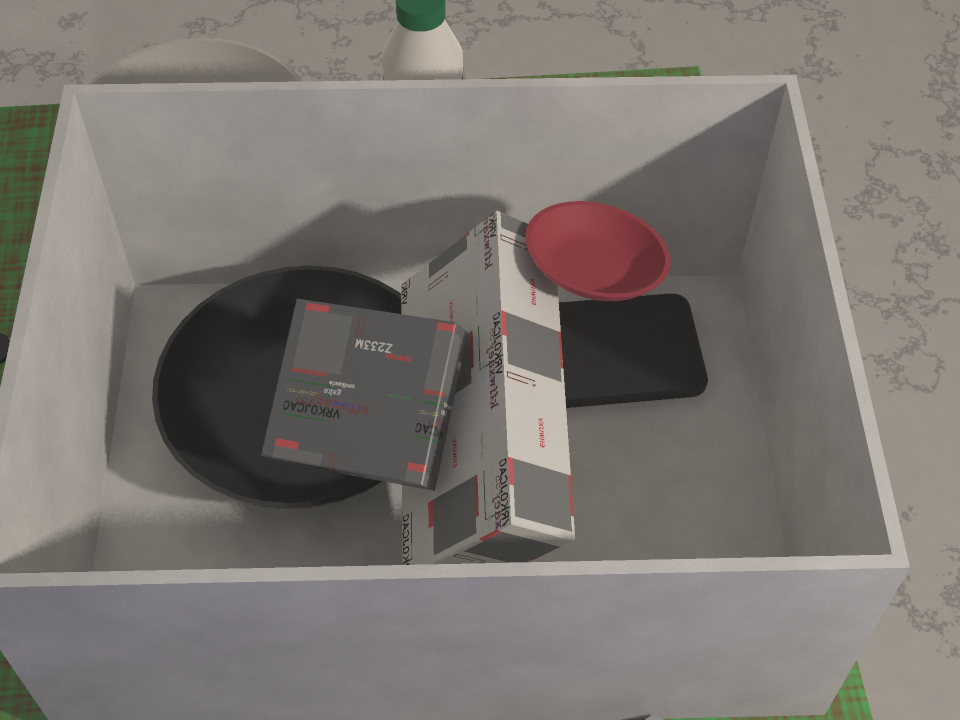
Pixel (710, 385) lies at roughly 836 mm from the camera.
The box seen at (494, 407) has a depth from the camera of 677 mm.
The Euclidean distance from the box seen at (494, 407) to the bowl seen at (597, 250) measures 121 mm.
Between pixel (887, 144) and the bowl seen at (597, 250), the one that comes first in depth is the bowl seen at (597, 250).
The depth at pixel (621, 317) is 855 mm.
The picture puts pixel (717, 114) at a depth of 768 mm.
